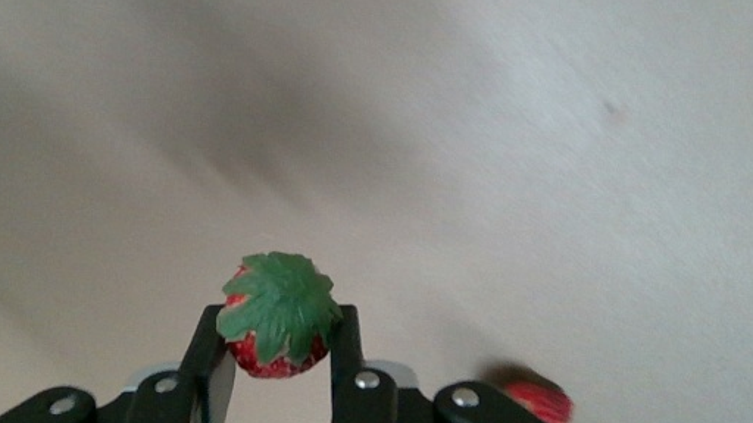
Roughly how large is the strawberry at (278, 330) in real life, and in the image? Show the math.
Physical span ≈ 3.1 cm
Endpoints: (278, 253), (278, 378)
Apparent span = 378 - 253 = 125 px
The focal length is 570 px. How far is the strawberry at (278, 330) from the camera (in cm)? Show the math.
Depth = focal length * physical span / apparent span = 570 * 3.1 / 125 = 14.1 cm
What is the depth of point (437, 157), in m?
0.24
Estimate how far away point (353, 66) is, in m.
0.24
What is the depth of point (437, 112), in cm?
23.5
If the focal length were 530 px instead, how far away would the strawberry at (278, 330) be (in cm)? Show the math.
Depth = focal length * physical span / apparent span = 530 * 3.1 / 125 = 13.1 cm
